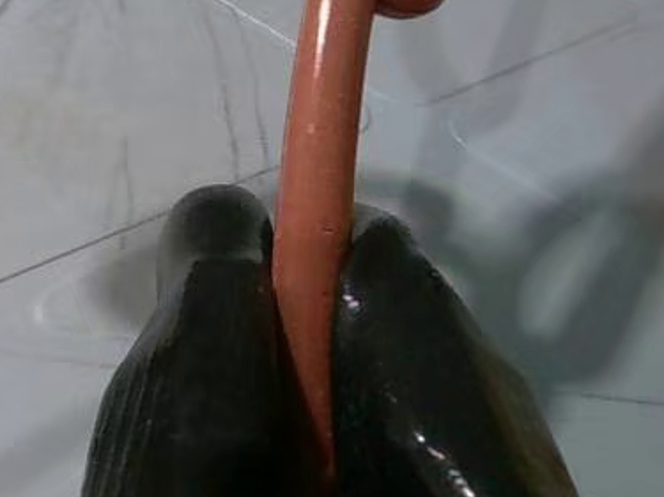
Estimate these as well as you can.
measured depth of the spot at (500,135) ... 0.178 meters
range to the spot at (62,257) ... 0.124 meters
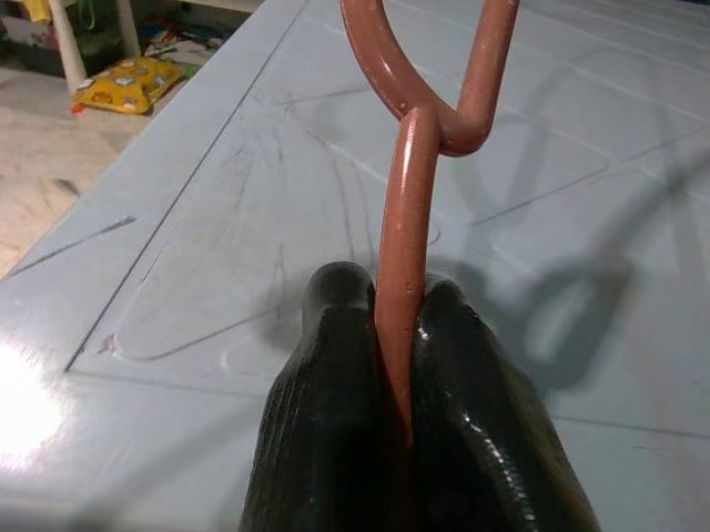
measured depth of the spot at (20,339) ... 0.113 meters
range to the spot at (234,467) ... 0.097 meters
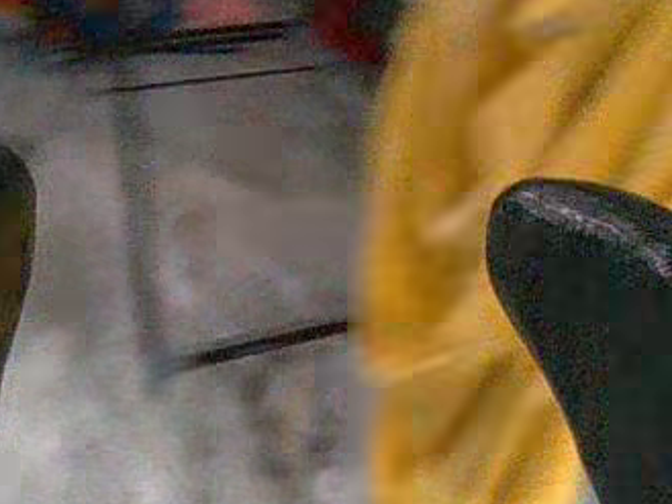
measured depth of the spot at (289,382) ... 1.049 meters
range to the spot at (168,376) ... 1.018 meters
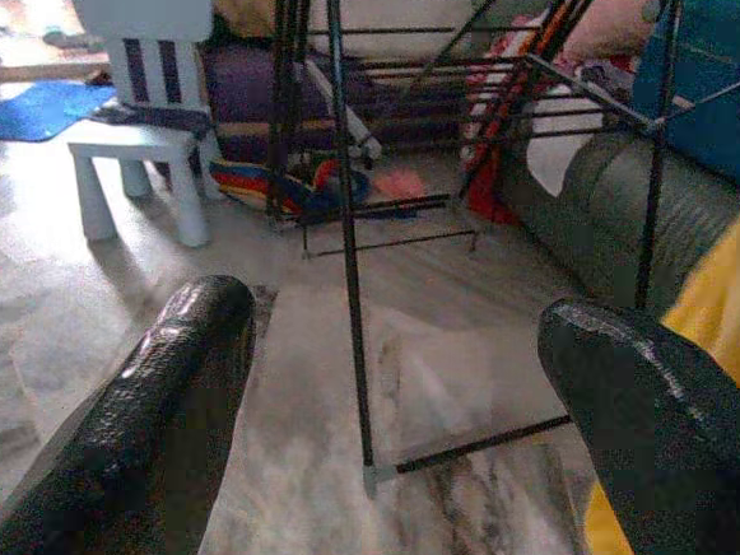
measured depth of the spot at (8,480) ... 0.840 meters
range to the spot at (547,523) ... 0.822 meters
